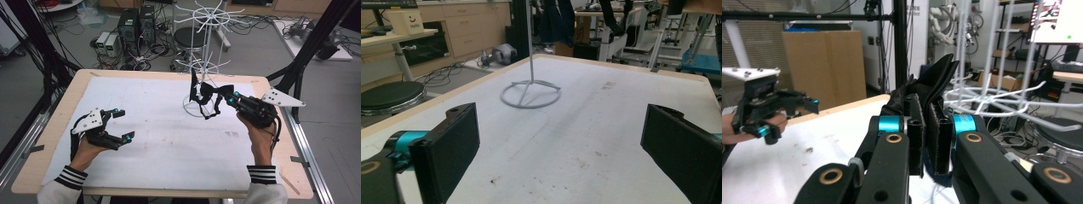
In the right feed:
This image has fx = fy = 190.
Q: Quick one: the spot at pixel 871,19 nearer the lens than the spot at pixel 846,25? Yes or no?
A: yes
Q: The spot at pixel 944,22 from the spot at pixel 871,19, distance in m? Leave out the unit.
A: 2.0
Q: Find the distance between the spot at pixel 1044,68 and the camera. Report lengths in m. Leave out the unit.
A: 2.4
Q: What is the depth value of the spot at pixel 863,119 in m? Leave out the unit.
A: 0.6
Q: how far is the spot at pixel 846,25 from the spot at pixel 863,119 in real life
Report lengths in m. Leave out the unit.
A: 1.9
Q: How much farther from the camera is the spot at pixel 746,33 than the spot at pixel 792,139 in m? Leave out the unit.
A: 1.9
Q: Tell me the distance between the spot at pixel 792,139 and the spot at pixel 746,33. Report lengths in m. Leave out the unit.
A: 2.8
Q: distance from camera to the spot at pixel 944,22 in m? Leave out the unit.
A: 3.0
